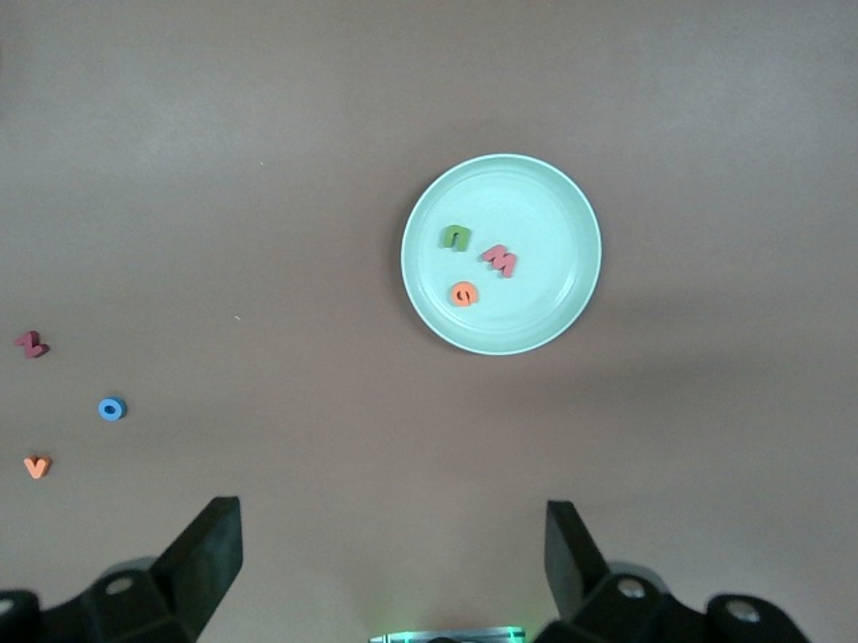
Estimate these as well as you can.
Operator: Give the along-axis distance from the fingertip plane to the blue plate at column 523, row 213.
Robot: 14.7 inches
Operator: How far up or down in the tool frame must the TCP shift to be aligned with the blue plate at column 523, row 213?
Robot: 5.0 inches up
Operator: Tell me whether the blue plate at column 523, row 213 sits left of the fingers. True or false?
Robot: False
